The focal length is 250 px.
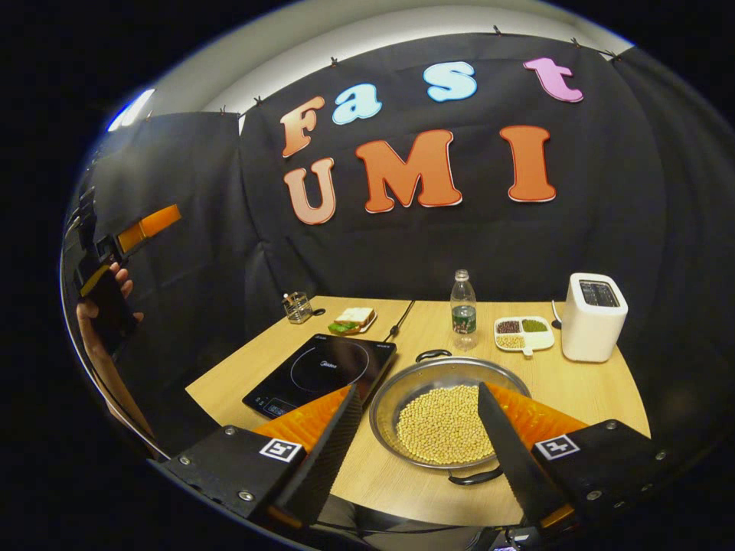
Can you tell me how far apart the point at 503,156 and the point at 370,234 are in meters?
0.525

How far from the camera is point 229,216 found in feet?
3.392

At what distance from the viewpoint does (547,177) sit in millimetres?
535

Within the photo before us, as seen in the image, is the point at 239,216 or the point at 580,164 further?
the point at 239,216

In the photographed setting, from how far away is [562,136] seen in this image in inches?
17.44

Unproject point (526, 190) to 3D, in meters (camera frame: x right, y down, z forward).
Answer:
(0.437, -0.292, 0.583)

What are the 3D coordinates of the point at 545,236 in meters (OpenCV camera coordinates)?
(0.523, -0.152, 0.614)

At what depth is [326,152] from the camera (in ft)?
2.661

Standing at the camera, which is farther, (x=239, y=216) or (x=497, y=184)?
(x=239, y=216)

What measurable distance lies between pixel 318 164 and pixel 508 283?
82.2 centimetres

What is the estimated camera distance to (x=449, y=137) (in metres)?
0.617

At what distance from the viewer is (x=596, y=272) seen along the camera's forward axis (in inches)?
22.07

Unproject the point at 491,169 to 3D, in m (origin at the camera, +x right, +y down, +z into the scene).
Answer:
(0.338, -0.361, 0.610)

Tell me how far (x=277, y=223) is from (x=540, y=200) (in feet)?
3.251

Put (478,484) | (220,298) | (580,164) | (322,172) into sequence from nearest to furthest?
(478,484) < (580,164) < (322,172) < (220,298)

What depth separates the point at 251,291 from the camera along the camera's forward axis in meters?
1.174

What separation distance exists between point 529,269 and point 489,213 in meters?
0.242

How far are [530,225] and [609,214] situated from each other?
28.0cm

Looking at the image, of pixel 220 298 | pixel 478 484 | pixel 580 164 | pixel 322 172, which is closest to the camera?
pixel 478 484

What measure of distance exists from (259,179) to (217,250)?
43.1 cm

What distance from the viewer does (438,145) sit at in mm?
645

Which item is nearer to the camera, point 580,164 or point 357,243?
point 580,164

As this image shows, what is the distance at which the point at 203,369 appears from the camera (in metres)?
0.946
